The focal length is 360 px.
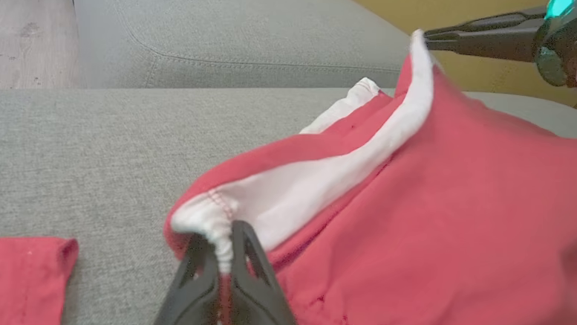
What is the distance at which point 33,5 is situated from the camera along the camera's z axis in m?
1.272

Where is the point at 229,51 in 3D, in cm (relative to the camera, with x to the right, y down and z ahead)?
(-7.4, -13.7, 46.0)

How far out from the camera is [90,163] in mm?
166

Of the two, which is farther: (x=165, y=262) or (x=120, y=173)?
(x=120, y=173)

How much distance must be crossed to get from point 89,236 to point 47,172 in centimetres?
4.7

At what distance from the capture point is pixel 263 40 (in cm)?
49.8

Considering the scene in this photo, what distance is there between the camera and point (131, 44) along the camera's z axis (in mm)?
437

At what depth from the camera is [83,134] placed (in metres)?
0.184

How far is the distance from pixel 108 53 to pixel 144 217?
1.344ft

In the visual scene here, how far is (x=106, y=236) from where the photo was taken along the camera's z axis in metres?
0.134

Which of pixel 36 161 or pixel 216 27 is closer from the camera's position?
pixel 36 161

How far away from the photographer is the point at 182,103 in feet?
0.802

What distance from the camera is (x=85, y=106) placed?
20.9cm

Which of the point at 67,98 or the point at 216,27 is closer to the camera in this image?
the point at 67,98

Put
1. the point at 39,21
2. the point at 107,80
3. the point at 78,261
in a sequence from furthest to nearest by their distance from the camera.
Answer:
the point at 39,21 → the point at 107,80 → the point at 78,261

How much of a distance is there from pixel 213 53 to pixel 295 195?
1.176ft

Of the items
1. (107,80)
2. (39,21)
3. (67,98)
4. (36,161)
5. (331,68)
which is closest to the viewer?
(36,161)

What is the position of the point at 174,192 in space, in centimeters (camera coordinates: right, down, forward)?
(-5.4, 1.4, 16.7)

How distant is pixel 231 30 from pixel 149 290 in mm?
422

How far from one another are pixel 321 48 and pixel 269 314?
0.509 metres

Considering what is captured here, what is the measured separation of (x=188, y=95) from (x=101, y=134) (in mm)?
84

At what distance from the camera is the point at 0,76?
0.851m

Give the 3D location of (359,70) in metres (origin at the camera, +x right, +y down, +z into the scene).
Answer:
(0.097, -0.130, 0.560)
